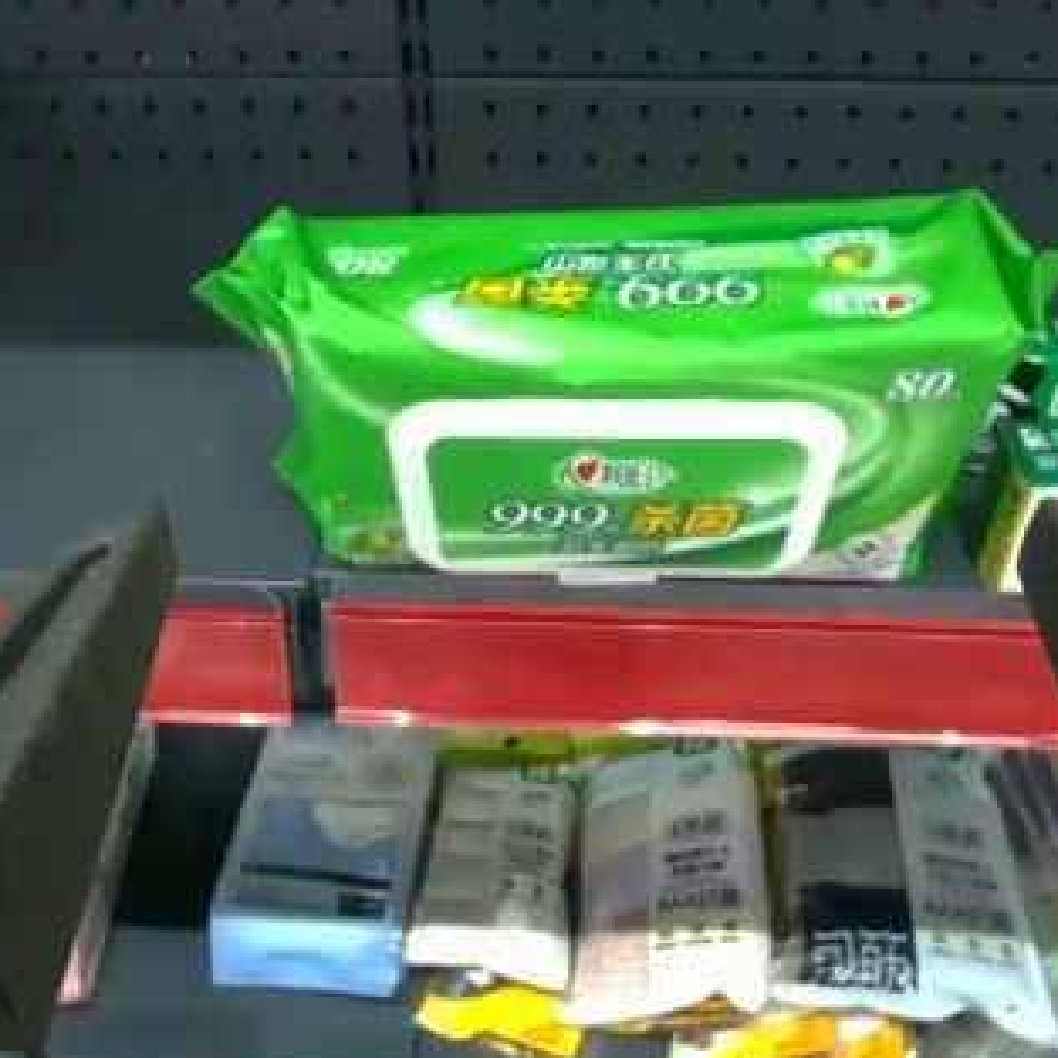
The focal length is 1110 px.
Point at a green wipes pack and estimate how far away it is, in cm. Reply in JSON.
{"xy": [610, 397], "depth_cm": 28.0}
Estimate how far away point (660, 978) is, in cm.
63.2
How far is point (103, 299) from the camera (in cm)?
48.5
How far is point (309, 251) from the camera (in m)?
0.301
